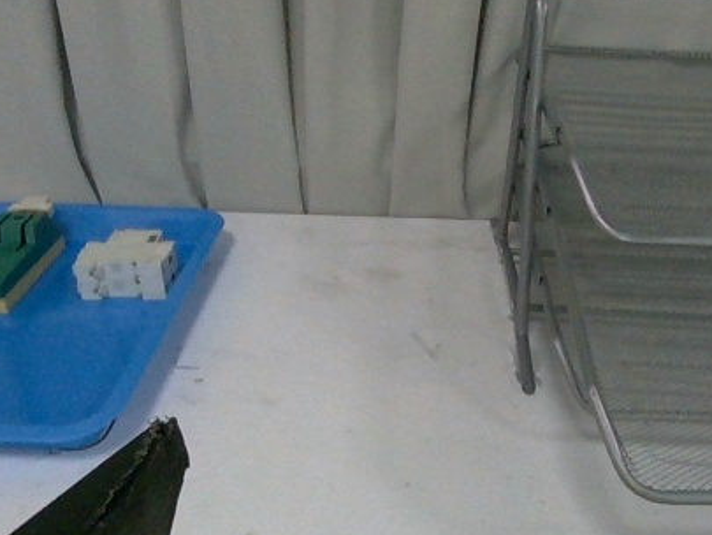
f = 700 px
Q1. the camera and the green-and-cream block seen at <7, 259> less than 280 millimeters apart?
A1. nope

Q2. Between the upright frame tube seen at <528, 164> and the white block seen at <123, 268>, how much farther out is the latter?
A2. Something like 113 millimeters.

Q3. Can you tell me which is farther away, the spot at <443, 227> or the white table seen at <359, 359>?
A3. The spot at <443, 227> is deeper.

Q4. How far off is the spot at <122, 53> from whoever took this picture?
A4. Somewhere near 667 millimeters.

